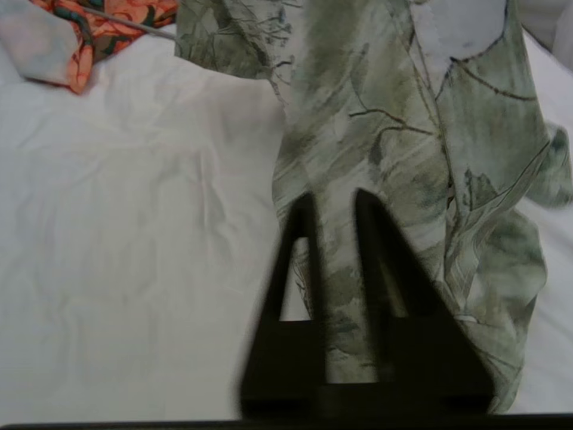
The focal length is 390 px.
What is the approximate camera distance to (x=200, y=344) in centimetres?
28.5

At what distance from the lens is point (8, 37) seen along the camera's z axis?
0.526 metres

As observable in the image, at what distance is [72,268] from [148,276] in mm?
63

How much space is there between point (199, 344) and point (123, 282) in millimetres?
85

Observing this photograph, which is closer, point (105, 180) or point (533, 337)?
point (533, 337)

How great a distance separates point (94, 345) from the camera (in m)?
0.283

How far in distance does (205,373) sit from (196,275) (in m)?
0.082

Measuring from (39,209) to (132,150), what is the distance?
106mm

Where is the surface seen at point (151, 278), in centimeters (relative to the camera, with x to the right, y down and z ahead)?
(-11.1, 5.2, 32.1)

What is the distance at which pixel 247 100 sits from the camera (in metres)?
0.487

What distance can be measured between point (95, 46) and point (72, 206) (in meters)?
0.292

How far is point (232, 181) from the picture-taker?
395mm

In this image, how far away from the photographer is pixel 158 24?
62.2 cm

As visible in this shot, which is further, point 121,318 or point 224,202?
point 224,202

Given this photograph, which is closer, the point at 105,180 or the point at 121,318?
the point at 121,318

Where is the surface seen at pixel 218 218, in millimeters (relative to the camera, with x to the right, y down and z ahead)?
(-64, 3, 363)

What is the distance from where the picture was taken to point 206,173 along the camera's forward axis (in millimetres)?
402

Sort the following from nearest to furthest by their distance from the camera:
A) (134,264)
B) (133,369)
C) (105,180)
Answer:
(133,369)
(134,264)
(105,180)

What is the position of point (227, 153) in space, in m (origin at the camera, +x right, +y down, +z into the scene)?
(-0.064, -0.066, 0.422)

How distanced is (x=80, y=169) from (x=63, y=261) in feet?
0.367

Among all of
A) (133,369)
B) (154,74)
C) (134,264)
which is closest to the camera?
(133,369)

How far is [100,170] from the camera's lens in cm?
39.8

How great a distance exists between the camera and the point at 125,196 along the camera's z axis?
1.235ft
